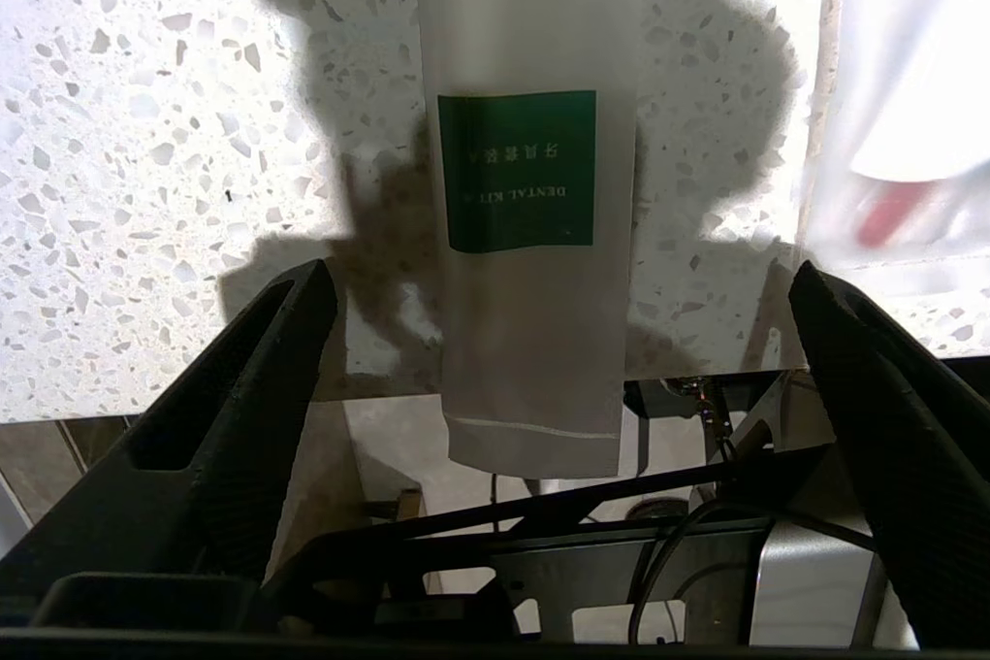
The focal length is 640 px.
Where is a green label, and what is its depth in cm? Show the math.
Pixel: (522, 170)
Edges: (517, 94), (524, 249)
Size in pixels = sqrt((524 - 517)^2 + (249 - 94)^2) = 155 px
Real size: about 2.8 cm
Distance from the camera = focal length * real size / size in pixels = 640 * 2.8 / 155 = 11.6 cm
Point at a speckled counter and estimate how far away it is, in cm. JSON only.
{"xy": [84, 154], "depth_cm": 12.2}
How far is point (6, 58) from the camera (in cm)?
11.3
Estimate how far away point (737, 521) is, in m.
0.272
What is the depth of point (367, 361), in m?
0.146
